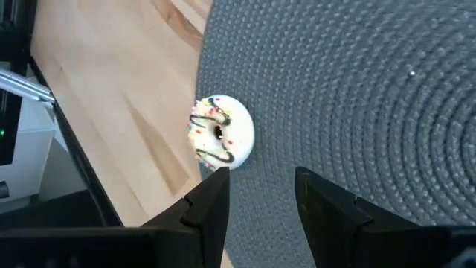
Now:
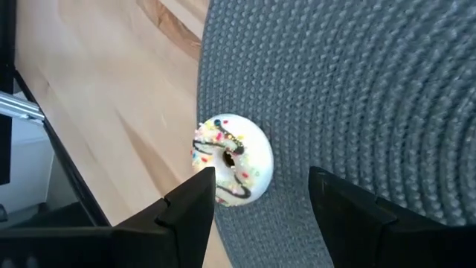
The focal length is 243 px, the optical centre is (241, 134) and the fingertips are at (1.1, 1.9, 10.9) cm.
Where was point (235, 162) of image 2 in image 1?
[223, 132]
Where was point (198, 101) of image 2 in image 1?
[196, 86]
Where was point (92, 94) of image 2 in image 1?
[103, 79]
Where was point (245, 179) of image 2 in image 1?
[230, 145]
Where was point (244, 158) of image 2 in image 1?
[230, 129]
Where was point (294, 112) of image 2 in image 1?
[273, 96]
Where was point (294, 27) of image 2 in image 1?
[277, 28]
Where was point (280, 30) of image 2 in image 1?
[265, 29]
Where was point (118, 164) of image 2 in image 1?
[121, 142]
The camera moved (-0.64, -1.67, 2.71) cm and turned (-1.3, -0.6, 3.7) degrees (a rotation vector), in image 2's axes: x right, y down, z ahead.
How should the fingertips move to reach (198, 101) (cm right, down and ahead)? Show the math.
In image 1: (196, 86)
Lens distortion: small
Without the rotation = (196, 86) rotated by (1.3, 0.6, -3.7) degrees = (195, 83)
Parallax in y = 83 - 101 = -18 px
Pixels from centre = 83 - 134 = -51 px
Depth = (focal length * move down - pixels from centre * move ahead) / parallax = (243 * (-1.67) - (-51) * 2.71) / (-18) = (-405.81 - (-138.21)) / (-18) = -267.6 / (-18) = 14.9 cm
Right of the camera = (x - centre x) * depth / focal length = (198 - 241) * 14.9 / 243 = -2.6 cm
Down from the camera = (y - centre y) * depth / focal length = (101 - 134) * 14.9 / 243 = -2.0 cm
From the fingertips = (right, down, depth) - fingertips = (-2.6, -2.0, 14.9) - (1.1, 1.9, 10.9) = (-3.7, -3.9, 4.0) cm
Would the fingertips close on that exact spot? no
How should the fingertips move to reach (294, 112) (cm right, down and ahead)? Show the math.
In image 1: (273, 96)
Lens distortion: small
Without the rotation = (273, 96) rotated by (1.3, 0.6, -3.7) degrees = (273, 88)
Parallax in y = 88 - 112 = -24 px
Pixels from centre = 88 - 134 = -46 px
Depth = (focal length * move down - pixels from centre * move ahead) / parallax = (243 * (-1.67) - (-46) * 2.71) / (-24) = (-405.81 - (-124.66)) / (-24) = -281.15 / (-24) = 11.7 cm
Right of the camera = (x - centre x) * depth / focal length = (294 - 241) * 11.7 / 243 = 2.6 cm
Down from the camera = (y - centre y) * depth / focal length = (112 - 134) * 11.7 / 243 = -1.1 cm
From the fingertips = (right, down, depth) - fingertips = (2.6, -1.1, 11.7) - (1.1, 1.9, 10.9) = (1.5, -3.0, 0.8) cm
Would the fingertips close on that exact spot? no
